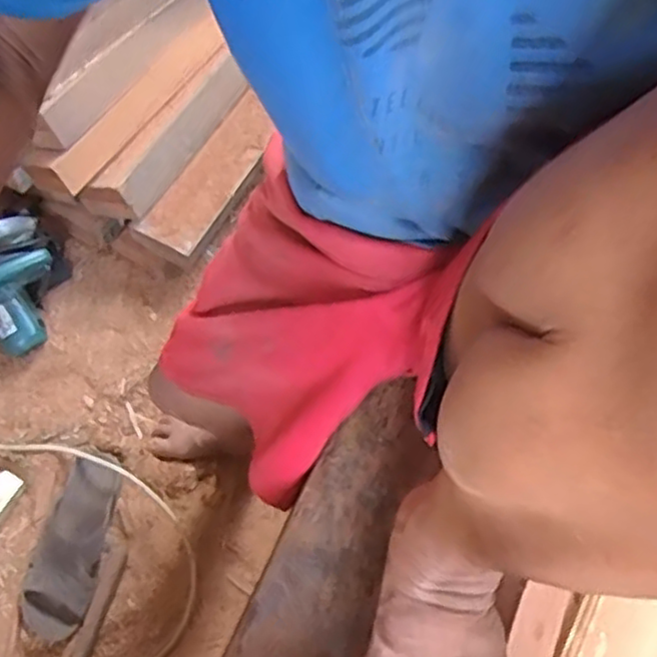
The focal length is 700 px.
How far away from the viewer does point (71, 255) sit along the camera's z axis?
1.299 metres

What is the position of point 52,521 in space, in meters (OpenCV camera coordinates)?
(-0.449, 0.311, 1.092)

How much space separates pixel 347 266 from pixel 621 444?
0.316 metres

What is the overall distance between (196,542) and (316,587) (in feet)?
2.248

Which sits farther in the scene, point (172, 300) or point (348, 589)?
point (172, 300)

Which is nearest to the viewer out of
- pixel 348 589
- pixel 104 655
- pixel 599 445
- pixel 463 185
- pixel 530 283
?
pixel 599 445

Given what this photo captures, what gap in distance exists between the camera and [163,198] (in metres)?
1.280

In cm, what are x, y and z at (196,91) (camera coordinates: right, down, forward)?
(-26.1, -46.1, 132.6)

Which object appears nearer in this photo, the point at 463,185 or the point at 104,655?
the point at 463,185

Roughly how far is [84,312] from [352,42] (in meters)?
1.126

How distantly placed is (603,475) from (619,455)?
1.1 centimetres

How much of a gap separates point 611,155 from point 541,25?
0.292ft

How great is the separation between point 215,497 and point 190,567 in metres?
0.119

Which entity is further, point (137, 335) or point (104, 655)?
point (137, 335)

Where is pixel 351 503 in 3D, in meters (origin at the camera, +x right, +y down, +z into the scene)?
(0.014, 0.137, 0.559)

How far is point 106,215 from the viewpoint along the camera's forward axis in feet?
4.357

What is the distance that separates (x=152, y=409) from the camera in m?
1.216

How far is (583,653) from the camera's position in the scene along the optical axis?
28.35 inches

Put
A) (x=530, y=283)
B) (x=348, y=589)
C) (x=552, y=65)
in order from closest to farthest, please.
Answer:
1. (x=530, y=283)
2. (x=552, y=65)
3. (x=348, y=589)

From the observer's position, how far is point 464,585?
17.14 inches

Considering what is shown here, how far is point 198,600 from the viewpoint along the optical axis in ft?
3.675

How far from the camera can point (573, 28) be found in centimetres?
24.3

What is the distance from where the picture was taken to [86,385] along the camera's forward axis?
1229mm
